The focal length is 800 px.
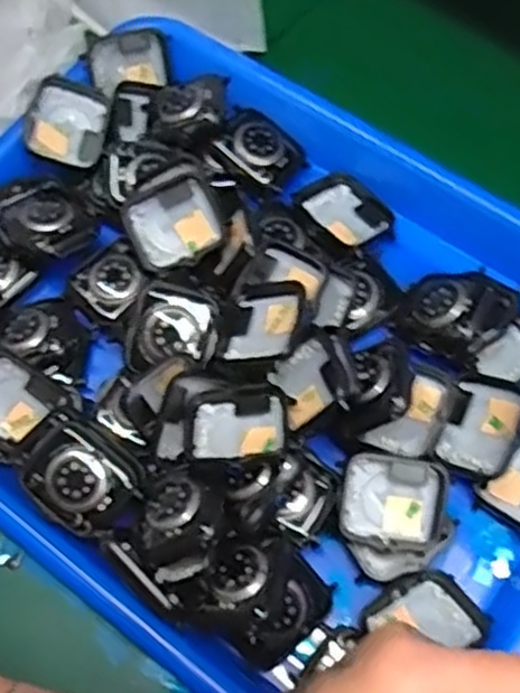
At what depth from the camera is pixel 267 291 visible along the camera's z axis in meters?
0.36

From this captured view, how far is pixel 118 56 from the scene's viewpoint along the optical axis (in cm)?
42.5

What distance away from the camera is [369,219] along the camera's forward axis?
15.88 inches

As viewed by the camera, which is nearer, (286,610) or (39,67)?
(286,610)

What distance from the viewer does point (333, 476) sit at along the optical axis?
33.4 centimetres

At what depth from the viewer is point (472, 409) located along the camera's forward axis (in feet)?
1.15

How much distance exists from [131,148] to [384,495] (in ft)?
0.67

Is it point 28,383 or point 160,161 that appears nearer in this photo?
point 28,383

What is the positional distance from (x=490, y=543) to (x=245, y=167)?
0.21 meters

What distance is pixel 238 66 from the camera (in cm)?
42.4

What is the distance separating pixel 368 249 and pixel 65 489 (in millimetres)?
178

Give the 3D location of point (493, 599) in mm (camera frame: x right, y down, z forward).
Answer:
(96, 104, 325)

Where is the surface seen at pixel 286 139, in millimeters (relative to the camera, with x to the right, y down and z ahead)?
(13, -102, 407)

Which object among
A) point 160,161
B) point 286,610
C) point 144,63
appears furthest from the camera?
point 144,63

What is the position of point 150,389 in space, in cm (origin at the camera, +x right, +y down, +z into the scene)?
(-4.6, 1.8, 33.8)

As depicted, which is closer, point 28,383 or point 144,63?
point 28,383

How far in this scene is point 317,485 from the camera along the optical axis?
33.2 cm

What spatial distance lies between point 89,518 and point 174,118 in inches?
8.02

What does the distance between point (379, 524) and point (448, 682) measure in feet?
0.39

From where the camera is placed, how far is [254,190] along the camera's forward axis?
403mm

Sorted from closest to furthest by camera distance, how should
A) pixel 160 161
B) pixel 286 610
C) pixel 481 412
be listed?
1. pixel 286 610
2. pixel 481 412
3. pixel 160 161

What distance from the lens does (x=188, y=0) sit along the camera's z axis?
17.11 inches

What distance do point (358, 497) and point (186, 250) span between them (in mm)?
143
